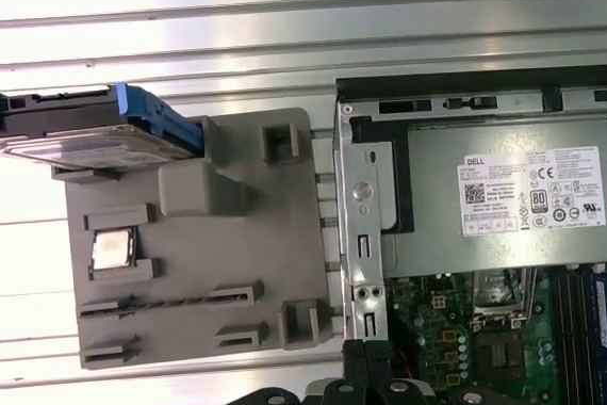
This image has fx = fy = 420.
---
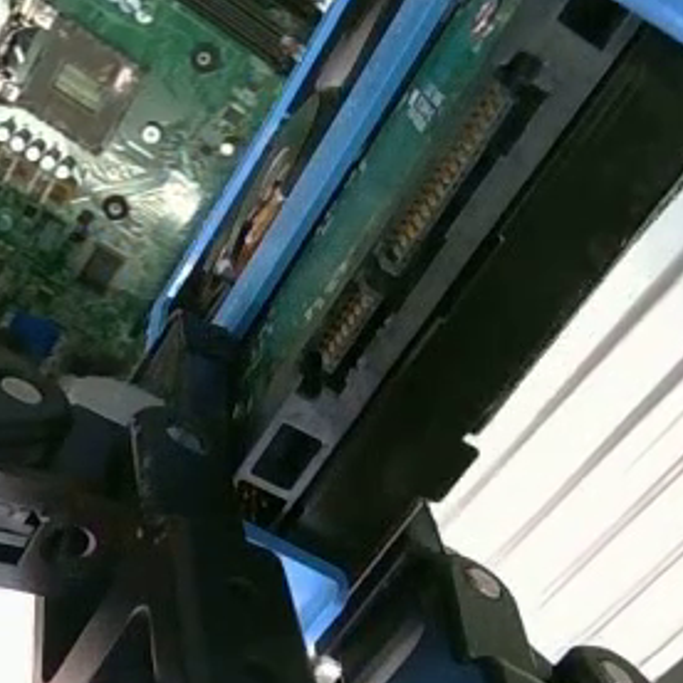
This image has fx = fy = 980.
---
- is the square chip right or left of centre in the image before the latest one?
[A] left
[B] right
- B
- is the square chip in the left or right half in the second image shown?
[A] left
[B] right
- A
